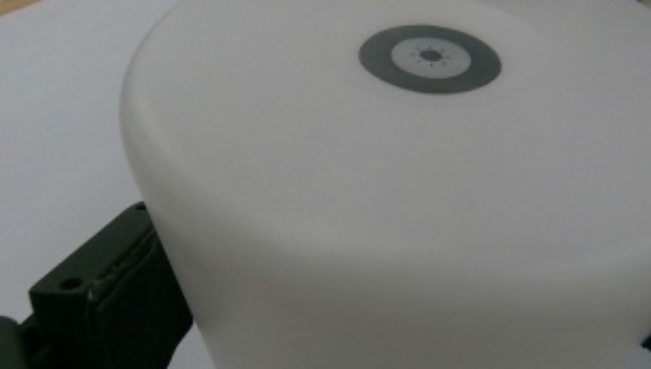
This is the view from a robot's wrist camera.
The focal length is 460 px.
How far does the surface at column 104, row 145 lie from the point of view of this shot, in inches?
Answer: Roughly 9.5 in.
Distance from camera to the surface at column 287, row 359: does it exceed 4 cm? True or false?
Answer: True.
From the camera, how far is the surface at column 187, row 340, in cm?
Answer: Roughly 16.3 cm.
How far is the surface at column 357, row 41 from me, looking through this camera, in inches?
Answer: Roughly 2.7 in.
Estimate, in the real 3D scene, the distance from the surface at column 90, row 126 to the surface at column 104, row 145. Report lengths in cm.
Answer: Roughly 2.0 cm.
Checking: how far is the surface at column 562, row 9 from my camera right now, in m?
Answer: Roughly 0.074 m.
